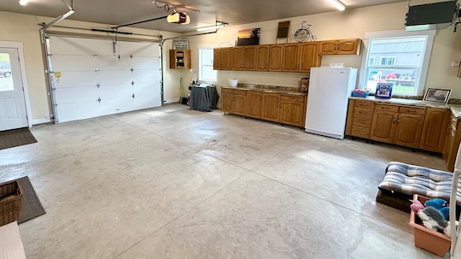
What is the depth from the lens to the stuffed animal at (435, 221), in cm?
192.3
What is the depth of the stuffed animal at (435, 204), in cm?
211.9
